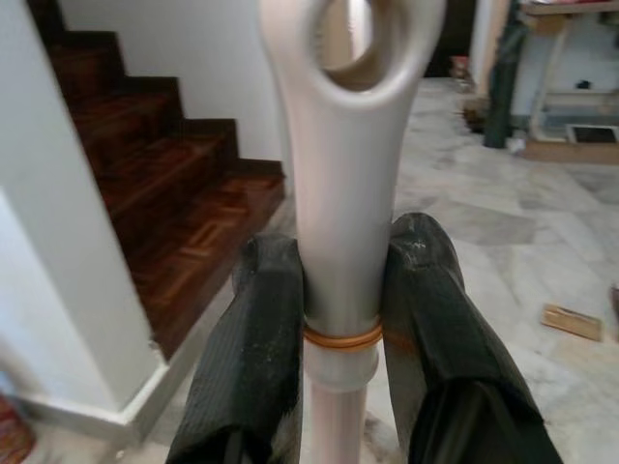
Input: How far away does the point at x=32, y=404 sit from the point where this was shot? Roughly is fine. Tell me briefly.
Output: Estimated at 907 millimeters.
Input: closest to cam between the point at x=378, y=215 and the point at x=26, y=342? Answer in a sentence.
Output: The point at x=378, y=215 is closer.
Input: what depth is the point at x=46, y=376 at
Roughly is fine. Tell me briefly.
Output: About 842 millimeters.
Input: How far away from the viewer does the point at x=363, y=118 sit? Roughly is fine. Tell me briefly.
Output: Roughly 64 millimeters.
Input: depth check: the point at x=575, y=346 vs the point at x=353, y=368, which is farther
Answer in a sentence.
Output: The point at x=575, y=346 is farther.
